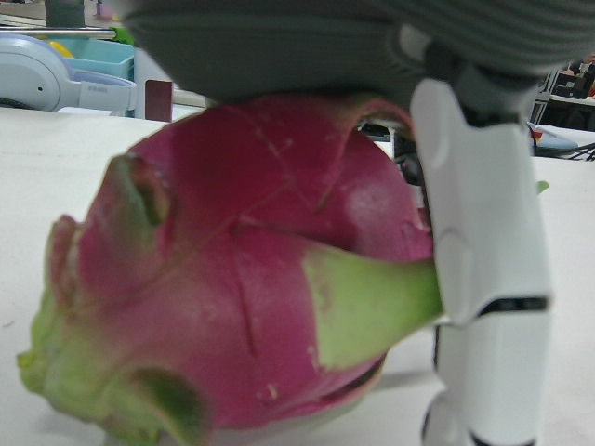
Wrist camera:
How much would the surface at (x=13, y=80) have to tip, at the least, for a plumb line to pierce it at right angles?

about 83°

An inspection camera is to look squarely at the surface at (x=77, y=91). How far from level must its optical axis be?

about 2°

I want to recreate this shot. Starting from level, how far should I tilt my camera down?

about 26°

